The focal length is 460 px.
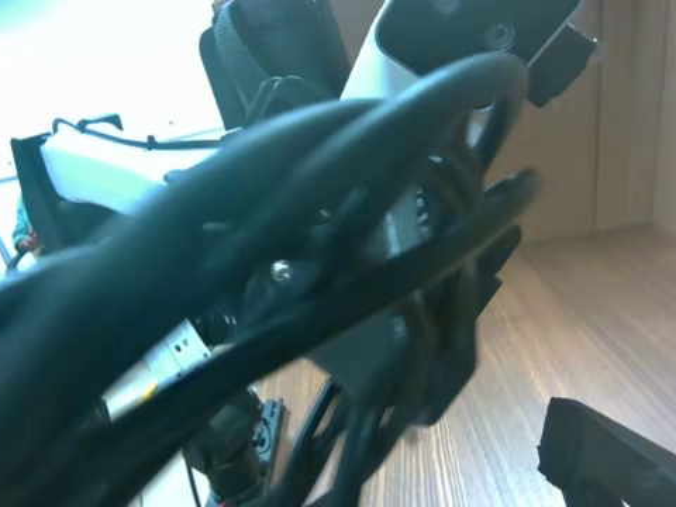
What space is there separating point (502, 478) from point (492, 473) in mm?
12

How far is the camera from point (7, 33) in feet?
7.461

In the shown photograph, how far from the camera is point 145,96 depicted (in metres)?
2.340

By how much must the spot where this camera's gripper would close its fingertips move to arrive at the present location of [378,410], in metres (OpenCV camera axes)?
(0.008, -0.007, -0.014)

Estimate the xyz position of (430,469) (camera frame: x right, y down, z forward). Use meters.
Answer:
(0.110, 0.259, 0.546)

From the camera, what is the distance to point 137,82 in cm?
231.8

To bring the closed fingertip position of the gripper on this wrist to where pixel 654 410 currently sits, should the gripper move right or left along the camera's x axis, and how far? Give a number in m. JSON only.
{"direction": "right", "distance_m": 0.384}

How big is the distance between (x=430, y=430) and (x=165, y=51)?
228.1cm

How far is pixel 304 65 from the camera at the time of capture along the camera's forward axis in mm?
209

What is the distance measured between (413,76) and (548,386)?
0.599 m

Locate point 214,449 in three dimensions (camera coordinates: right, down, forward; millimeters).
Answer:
(-135, 215, 496)

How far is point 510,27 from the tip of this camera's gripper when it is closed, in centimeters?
11.5

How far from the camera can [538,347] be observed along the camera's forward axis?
694mm

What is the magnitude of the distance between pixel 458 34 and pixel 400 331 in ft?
0.311

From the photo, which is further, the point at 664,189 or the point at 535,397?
the point at 664,189

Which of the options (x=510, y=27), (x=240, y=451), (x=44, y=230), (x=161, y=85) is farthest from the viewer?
(x=161, y=85)

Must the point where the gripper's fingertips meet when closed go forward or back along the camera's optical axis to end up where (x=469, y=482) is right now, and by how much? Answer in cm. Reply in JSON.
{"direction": "forward", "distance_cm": 42.5}

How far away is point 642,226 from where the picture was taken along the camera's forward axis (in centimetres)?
94.6

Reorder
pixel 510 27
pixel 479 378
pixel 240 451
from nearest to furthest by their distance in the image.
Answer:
pixel 510 27, pixel 240 451, pixel 479 378

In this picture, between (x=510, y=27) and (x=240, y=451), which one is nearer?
(x=510, y=27)

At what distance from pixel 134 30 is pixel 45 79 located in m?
0.571

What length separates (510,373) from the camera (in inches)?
25.93

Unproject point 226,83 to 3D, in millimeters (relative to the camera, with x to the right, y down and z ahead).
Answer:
(-56, -85, 226)

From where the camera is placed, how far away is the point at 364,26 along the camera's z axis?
0.870 m

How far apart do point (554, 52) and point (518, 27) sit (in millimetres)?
15

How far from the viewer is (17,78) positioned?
7.718ft

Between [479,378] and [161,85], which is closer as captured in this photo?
[479,378]
